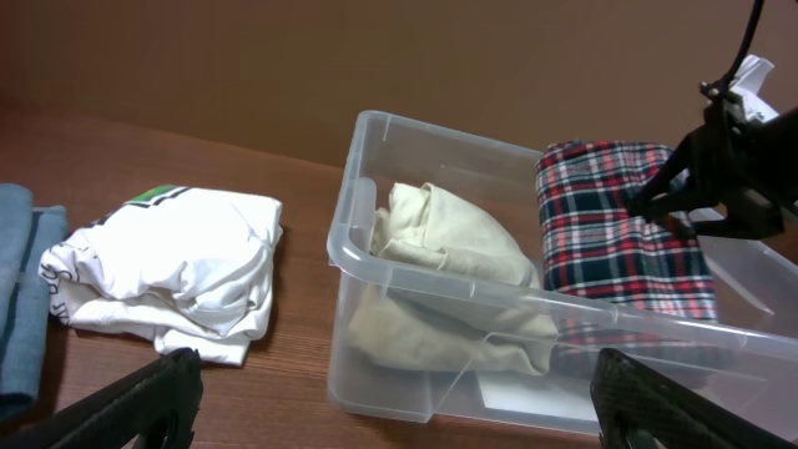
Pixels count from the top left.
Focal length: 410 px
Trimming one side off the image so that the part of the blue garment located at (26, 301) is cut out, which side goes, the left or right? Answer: Left
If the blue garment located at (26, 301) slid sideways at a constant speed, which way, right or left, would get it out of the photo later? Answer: Right
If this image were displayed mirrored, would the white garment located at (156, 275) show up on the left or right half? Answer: Right
